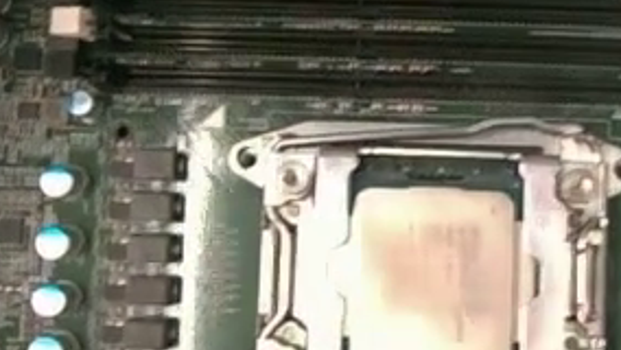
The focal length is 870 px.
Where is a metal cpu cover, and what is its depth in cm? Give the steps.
Pixel: (434, 305)
Edge pixels: (262, 277), (605, 280)
Size in the image = sqrt((605 - 262)**2 + (280 - 277)**2) = 343 px
Physical size ~ 8.2 cm
Distance = focal length * physical size / size in the image = 870 * 8.2 / 343 = 20.8 cm
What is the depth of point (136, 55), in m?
0.218
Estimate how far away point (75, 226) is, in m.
0.215
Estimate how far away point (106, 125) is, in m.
0.218
